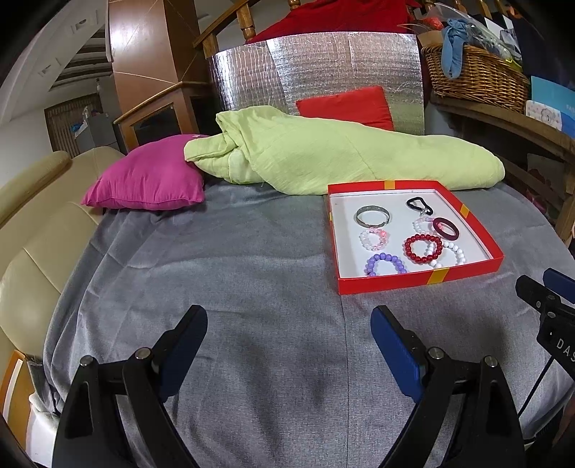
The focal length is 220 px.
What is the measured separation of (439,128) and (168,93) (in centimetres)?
131.7

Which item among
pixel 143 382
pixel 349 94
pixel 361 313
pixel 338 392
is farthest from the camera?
pixel 349 94

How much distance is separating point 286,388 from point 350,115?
3.230 ft

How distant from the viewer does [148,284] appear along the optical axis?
36.0 centimetres

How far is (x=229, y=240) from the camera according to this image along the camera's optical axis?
420 mm

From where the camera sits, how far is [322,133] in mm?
450

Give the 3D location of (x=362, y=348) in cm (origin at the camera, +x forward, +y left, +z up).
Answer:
(20.7, -8.0, -10.7)

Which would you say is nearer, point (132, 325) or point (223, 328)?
point (223, 328)

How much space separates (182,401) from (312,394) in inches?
5.89

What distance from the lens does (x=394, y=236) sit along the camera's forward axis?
1.066ft

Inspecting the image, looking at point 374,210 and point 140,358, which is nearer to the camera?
point 140,358

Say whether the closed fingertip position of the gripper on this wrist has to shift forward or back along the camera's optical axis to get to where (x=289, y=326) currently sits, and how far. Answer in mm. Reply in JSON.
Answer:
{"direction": "forward", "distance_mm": 117}

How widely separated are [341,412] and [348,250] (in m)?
0.227

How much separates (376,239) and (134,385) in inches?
13.54

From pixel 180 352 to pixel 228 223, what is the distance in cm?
42.2

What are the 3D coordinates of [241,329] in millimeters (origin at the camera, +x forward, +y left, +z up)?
(254, 56, -101)

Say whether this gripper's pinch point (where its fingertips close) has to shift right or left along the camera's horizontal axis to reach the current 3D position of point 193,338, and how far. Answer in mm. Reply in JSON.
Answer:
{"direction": "left", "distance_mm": 44}

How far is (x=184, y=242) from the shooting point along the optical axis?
45.0 centimetres

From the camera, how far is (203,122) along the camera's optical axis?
87.4cm

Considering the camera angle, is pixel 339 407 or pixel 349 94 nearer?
pixel 339 407

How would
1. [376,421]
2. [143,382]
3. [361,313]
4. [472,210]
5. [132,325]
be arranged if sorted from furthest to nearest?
[472,210]
[132,325]
[361,313]
[376,421]
[143,382]

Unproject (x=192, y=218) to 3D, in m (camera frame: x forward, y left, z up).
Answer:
(0.554, 0.256, 0.077)

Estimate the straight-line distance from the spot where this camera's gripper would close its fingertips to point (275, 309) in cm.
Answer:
14.9

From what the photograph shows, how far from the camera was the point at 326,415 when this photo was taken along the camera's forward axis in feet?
0.530

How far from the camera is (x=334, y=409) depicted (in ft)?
0.541

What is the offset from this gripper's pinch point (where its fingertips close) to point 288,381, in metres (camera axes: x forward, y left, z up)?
(0.065, -0.002, -0.102)

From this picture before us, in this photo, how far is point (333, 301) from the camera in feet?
0.867
